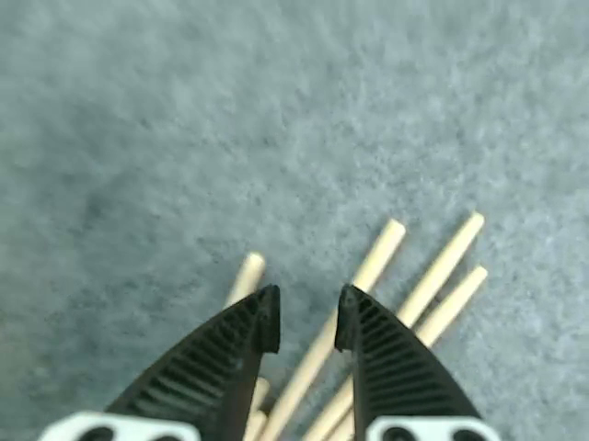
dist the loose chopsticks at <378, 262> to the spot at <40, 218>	12.1 centimetres
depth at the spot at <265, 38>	12.9 centimetres
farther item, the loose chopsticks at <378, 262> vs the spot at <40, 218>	the spot at <40, 218>
